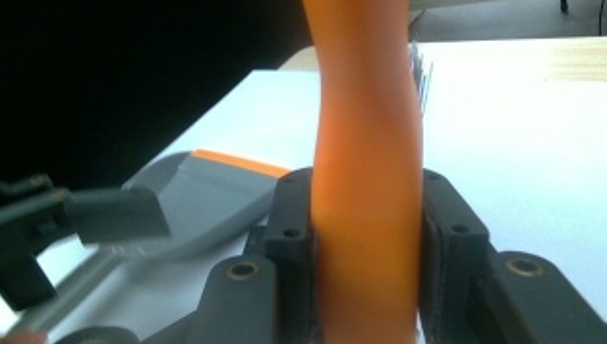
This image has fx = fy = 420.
Query: Where along the depth axis is pixel (213, 28), counting from the camera?
[a] 49 cm
[b] 91 cm
[c] 26 cm
[d] 169 cm
Result: [b] 91 cm
Query: Where along the depth axis is pixel (575, 190), counting from the camera?
[a] 25 cm
[b] 47 cm
Result: [a] 25 cm
Query: Where along the depth axis is pixel (97, 18), counting from the camera?
[a] 159 cm
[b] 703 cm
[c] 334 cm
[d] 75 cm
Result: [d] 75 cm
Query: Where along the depth axis is pixel (43, 153), counting from the camera?
[a] 277 cm
[b] 73 cm
[c] 539 cm
[d] 142 cm
Result: [b] 73 cm
Query: Where along the depth axis is pixel (321, 171), counting from the camera?
[a] 8 cm
[b] 5 cm
[c] 14 cm
Result: [a] 8 cm
